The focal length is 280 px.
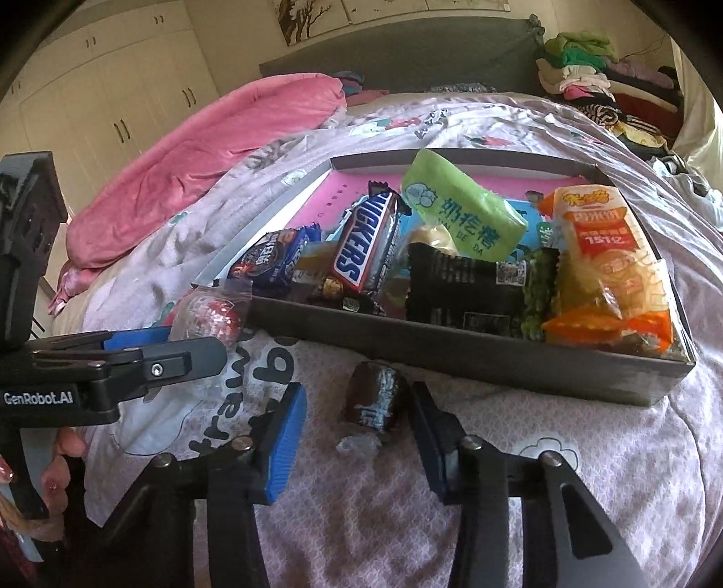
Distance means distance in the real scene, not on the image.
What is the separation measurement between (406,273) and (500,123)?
1.797 feet

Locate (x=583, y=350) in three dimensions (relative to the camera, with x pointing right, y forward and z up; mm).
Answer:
(78, 74, -18)

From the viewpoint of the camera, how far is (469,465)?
2.55 inches

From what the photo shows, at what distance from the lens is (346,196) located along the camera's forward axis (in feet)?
0.905

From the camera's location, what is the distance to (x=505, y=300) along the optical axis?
0.101 metres

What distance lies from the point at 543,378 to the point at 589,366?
0.070 ft

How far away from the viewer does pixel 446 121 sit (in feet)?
1.470

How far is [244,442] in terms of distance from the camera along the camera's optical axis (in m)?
0.073

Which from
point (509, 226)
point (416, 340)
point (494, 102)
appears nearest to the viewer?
point (416, 340)

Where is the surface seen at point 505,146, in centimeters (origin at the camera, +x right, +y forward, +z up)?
(21.4, 33.9, 22.7)

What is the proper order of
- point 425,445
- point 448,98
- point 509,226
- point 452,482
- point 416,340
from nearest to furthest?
point 452,482, point 425,445, point 416,340, point 509,226, point 448,98

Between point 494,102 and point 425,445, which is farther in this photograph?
point 494,102

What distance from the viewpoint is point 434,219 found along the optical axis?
0.143 meters

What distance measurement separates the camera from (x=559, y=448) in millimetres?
82

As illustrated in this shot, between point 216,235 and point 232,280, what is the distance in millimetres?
157

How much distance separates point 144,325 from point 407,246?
0.248 metres

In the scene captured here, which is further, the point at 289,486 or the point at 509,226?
the point at 509,226

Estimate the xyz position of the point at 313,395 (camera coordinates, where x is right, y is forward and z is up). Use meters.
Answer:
(-0.024, 0.129, -0.049)

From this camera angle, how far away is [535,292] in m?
0.101

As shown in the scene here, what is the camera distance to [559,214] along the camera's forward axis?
0.104 metres

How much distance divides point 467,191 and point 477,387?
103 mm

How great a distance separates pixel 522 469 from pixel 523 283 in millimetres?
70
